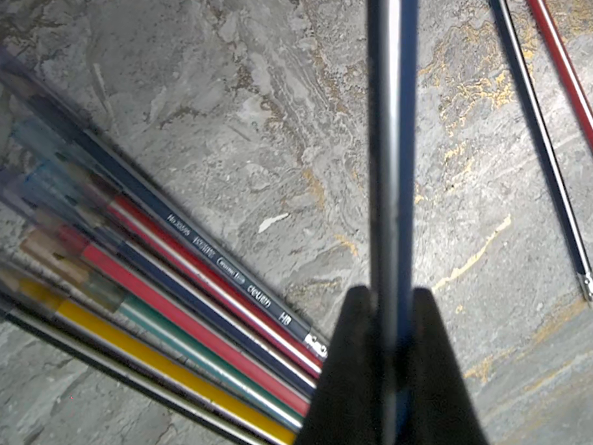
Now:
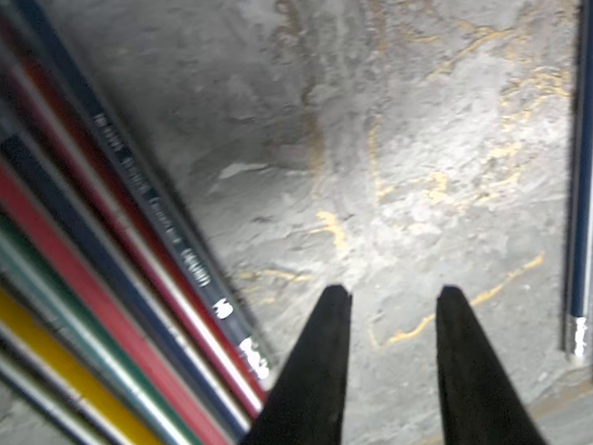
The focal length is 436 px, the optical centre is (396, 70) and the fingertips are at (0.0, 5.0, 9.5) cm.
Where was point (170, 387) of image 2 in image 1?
[266, 380]
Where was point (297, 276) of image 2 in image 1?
[331, 283]
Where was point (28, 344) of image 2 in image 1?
[170, 375]
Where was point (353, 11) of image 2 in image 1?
[315, 91]
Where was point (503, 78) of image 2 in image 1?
[437, 99]
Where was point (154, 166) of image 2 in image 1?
[214, 238]
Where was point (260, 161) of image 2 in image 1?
[282, 213]
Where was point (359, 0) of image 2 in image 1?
[317, 82]
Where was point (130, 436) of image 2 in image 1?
[251, 420]
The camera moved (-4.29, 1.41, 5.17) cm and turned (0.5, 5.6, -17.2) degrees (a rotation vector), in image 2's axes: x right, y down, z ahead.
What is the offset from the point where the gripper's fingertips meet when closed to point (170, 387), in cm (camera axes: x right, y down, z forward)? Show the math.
Match in image 1: (266, 380)
Lens distortion: small, but non-square pixels can throw off triangulation
Depth by eye ≈ 14.2 cm
Right of the camera ≈ -7.4 cm
Down from the camera ≈ 9.7 cm
Offset = (right, down, depth) - fingertips = (-7.4, 9.7, 14.2) - (0.0, 5.0, 9.5) = (-7.4, 4.7, 4.7) cm
Between the fingers? no
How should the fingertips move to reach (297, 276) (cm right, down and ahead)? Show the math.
Match in image 1: (331, 283)
Lens distortion: small, but non-square pixels can throw off triangulation
Depth by eye ≈ 14.7 cm
Right of the camera ≈ -3.3 cm
Down from the camera ≈ 6.5 cm
Offset = (right, down, depth) - fingertips = (-3.3, 6.5, 14.7) - (0.0, 5.0, 9.5) = (-3.3, 1.5, 5.2) cm
Between the fingers? no
